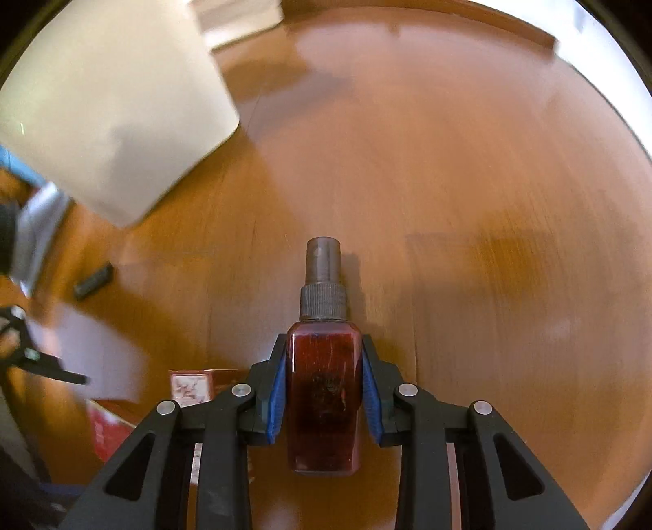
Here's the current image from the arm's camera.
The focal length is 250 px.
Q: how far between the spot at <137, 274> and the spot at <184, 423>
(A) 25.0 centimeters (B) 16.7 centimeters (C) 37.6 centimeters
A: (B)
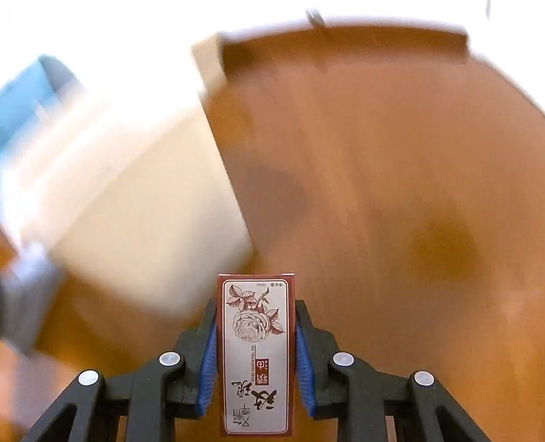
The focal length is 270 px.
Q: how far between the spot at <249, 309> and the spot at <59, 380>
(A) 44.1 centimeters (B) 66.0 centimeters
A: (A)
